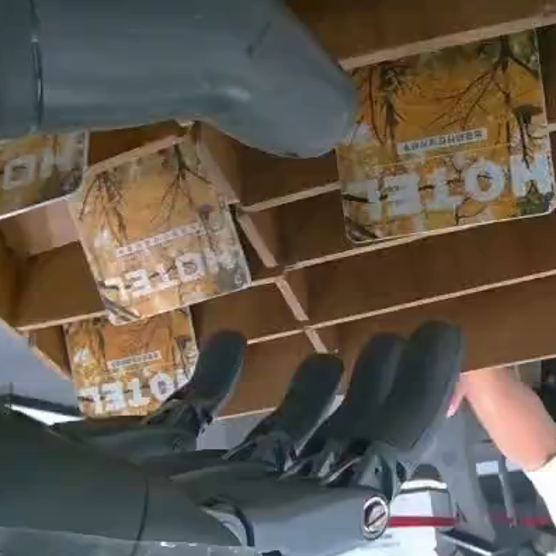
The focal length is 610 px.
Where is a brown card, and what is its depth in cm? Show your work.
Location: (442, 153)
Edges: (337, 154), (545, 121)
Size in pixels = sqrt((545 - 337)^2 + (154 - 121)^2) = 211 px
True size ≈ 5.3 cm
Distance = focal length * true size / size in pixels = 610 * 5.3 / 211 = 15.3 cm
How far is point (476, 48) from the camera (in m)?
0.152
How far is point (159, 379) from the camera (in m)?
0.220
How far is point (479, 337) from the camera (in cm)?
21.9
